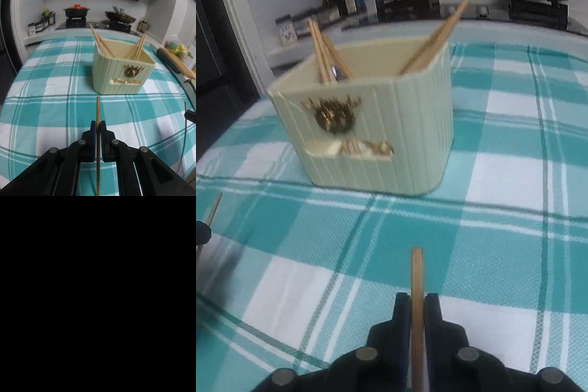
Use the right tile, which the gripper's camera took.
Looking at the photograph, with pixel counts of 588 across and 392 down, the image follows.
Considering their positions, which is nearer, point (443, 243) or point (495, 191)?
point (443, 243)

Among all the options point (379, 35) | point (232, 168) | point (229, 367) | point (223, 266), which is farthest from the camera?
point (379, 35)

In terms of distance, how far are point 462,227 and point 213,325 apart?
0.263 m

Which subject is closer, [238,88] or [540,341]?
[540,341]

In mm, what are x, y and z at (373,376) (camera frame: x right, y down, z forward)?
(-7, 53, 68)

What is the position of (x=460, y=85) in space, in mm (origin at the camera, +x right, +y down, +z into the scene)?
(111, -190, 422)

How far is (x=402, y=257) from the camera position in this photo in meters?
0.222

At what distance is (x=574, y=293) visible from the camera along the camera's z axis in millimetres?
167

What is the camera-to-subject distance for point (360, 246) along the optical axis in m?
0.237

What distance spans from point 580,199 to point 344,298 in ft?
0.797

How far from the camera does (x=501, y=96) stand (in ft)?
1.248

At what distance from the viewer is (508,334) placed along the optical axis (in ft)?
0.524

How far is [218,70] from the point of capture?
30.15 inches

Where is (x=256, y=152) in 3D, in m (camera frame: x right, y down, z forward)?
(-0.222, -0.076, 0.401)

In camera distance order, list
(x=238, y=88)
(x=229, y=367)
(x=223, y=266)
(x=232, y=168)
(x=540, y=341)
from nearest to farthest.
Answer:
(x=540, y=341)
(x=229, y=367)
(x=223, y=266)
(x=232, y=168)
(x=238, y=88)

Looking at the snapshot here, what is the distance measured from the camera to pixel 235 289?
230 mm

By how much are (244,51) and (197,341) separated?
2.686 feet

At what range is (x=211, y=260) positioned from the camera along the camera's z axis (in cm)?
26.2

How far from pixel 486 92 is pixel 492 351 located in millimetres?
375

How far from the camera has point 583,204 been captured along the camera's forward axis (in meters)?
0.221

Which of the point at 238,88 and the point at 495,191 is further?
the point at 238,88

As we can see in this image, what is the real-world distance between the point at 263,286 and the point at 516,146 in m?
0.310

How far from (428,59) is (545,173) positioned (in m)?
0.173
